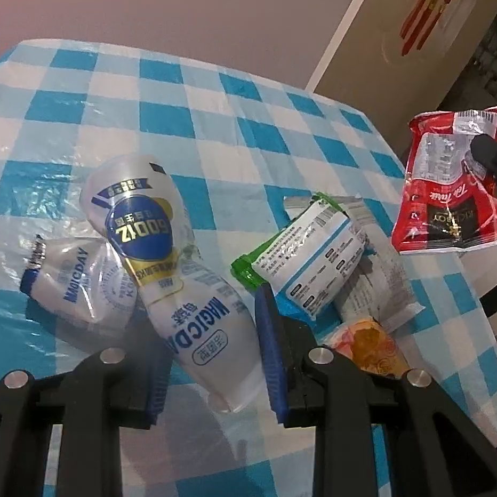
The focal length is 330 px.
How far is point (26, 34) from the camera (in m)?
1.125
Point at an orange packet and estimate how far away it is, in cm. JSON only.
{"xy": [362, 341], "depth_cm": 20.0}
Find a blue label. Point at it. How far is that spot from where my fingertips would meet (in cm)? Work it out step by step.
Where the fingertips would meet: pixel (216, 297), depth ≈ 13.1 cm
Blue label: pixel (137, 223), depth ≈ 9.6 cm
Forward = object depth - fingertip depth = 9.6 - 13.1 = -3.5 cm
Right of the fingertips ≈ -2.4 cm
Down from the fingertips ≈ -3.2 cm
Total distance = √(forward² + right² + down²) = √((-3.5)² + (-2.4)² + (-3.2)²) = 5.3 cm
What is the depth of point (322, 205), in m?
0.255
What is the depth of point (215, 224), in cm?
25.6
